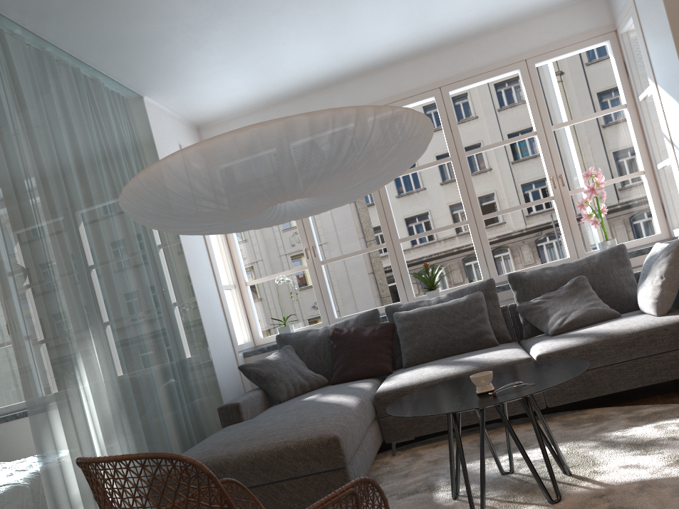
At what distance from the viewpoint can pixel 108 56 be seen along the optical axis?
13.0 feet

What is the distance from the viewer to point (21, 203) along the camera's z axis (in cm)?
295

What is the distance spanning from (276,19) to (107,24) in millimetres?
1017

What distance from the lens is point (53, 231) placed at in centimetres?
312

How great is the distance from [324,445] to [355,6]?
2829 millimetres

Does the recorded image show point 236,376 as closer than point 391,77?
Yes

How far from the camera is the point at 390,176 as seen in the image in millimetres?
2953

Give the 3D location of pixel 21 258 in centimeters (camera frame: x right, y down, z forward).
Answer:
(-142, 2, 283)

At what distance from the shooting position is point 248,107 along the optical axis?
544 cm

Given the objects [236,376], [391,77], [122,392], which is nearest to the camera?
[122,392]

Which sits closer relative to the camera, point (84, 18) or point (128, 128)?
point (84, 18)

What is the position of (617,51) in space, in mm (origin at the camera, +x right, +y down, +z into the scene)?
(2132, -1550, 4965)

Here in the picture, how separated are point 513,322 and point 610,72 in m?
52.6

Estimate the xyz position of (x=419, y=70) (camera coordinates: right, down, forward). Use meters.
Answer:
(0.65, -1.48, 5.25)

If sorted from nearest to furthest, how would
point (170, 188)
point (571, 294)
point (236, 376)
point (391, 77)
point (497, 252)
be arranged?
point (170, 188) → point (571, 294) → point (236, 376) → point (391, 77) → point (497, 252)

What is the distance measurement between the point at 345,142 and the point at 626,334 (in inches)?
81.3

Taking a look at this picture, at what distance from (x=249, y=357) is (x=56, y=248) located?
2.26 meters

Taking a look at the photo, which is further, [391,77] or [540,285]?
[391,77]

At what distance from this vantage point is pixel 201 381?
4.22 m

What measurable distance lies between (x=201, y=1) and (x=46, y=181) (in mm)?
1324

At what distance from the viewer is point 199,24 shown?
153 inches

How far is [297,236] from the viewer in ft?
210

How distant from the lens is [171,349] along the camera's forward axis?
3.93 meters
